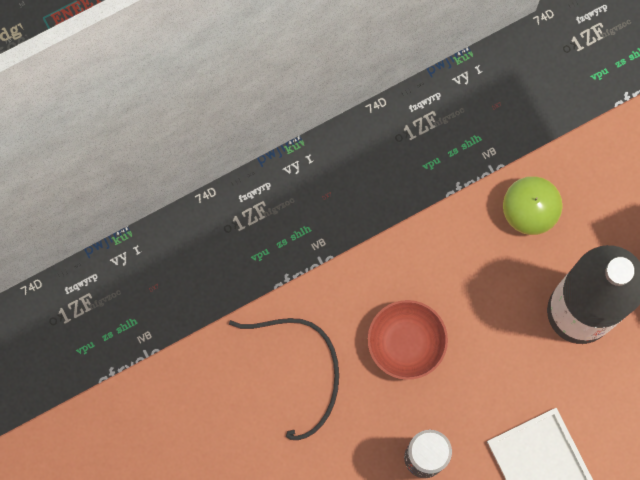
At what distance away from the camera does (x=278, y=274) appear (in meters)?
2.967

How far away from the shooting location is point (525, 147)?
9.866ft

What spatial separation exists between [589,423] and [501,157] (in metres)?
0.955

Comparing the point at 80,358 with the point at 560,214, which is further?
the point at 80,358

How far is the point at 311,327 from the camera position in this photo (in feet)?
7.071

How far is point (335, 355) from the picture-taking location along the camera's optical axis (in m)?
2.146

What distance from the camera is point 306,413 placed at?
213.8 cm

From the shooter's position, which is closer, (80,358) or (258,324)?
(258,324)

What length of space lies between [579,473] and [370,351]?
31.2 cm

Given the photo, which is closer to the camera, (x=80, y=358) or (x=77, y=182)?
(x=77, y=182)

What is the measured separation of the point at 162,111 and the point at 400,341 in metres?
0.566

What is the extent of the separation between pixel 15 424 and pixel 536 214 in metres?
1.204

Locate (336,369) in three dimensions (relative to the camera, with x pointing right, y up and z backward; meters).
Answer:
(0.022, -0.169, -2.142)

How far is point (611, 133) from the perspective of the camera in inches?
86.84

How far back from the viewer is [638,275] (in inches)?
75.02

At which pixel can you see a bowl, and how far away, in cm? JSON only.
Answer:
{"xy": [407, 339], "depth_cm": 215.1}

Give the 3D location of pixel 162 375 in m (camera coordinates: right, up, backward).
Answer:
(-0.206, -0.177, -2.149)

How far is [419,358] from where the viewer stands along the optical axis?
2146 mm
